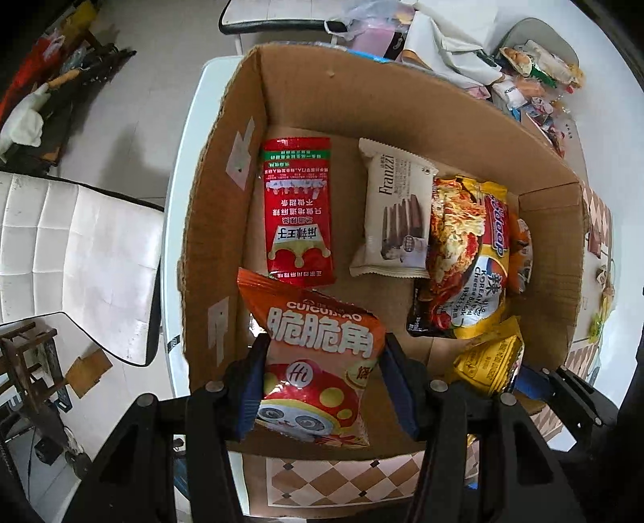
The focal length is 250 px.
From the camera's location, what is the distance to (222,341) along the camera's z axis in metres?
0.168

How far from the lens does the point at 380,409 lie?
17.7 centimetres

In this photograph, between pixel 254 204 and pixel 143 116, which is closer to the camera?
pixel 254 204

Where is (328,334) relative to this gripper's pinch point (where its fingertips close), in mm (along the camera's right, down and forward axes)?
(2, -10, -32)

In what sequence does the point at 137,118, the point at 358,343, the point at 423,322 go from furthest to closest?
the point at 137,118
the point at 423,322
the point at 358,343

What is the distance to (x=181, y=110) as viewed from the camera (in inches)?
30.37

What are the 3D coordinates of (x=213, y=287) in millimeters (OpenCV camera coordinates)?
(-69, 9, 145)

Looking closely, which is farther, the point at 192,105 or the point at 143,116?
the point at 143,116

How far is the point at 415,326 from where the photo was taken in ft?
0.716

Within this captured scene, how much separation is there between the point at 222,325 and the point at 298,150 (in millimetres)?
153

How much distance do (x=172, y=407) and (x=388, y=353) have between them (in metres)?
0.087

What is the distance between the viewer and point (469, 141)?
0.533 feet

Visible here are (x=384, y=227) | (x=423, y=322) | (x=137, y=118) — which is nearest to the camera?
(x=384, y=227)

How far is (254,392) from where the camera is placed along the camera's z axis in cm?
8.2

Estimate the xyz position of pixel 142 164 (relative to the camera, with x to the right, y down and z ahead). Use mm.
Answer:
(-779, -468, 774)

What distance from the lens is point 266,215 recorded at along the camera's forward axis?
0.194 m

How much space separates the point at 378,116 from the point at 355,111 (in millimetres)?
18

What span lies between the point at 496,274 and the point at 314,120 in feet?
0.713

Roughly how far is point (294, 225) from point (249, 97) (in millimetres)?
106

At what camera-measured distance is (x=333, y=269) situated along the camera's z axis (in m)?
0.208

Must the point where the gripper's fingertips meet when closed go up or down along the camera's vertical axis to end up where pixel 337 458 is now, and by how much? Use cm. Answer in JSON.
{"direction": "down", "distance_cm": 7.8}

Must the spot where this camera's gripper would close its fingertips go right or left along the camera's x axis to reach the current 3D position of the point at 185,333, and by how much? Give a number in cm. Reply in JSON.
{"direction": "left", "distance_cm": 6.9}

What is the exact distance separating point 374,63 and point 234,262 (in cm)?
16.9

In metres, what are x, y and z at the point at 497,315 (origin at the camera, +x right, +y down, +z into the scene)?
(0.184, 0.044, 0.213)

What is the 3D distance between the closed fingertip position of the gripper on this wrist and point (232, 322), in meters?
0.098

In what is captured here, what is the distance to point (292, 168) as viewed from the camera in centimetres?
19.1

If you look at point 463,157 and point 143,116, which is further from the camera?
point 143,116
